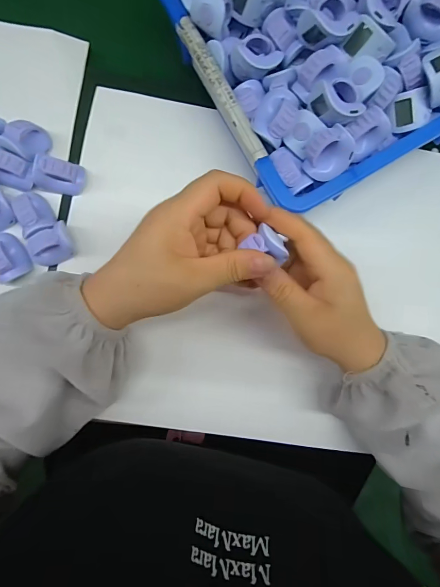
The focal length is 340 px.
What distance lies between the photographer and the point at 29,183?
0.306 m

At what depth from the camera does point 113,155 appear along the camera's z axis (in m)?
0.349

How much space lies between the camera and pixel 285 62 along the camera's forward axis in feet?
0.890

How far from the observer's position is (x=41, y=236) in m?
0.291

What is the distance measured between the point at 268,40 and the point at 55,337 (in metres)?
0.278

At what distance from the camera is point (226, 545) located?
8.15 inches

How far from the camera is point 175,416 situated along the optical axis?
1.041ft

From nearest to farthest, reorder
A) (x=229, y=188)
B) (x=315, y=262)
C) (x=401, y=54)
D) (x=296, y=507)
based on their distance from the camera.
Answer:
1. (x=229, y=188)
2. (x=315, y=262)
3. (x=401, y=54)
4. (x=296, y=507)

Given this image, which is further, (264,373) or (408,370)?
(264,373)

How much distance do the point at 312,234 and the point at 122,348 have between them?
159 mm

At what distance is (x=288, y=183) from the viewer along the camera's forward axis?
0.269 meters

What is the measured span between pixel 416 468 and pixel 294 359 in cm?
12.3

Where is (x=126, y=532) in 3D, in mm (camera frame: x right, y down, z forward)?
(-78, 198, 290)

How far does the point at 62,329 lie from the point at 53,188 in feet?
0.542

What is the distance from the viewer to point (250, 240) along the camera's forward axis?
0.228 meters

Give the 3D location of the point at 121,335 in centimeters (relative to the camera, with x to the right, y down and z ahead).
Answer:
(-7.2, 3.0, 25.0)

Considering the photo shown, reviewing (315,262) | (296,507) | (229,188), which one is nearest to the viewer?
(229,188)

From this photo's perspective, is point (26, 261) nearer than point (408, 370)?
No

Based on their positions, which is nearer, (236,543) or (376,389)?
(236,543)

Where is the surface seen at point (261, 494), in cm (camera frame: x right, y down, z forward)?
(3.9, 18.3, 31.3)

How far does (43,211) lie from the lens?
0.990 ft

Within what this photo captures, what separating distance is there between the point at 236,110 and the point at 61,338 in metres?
0.217

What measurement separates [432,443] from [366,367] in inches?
2.76
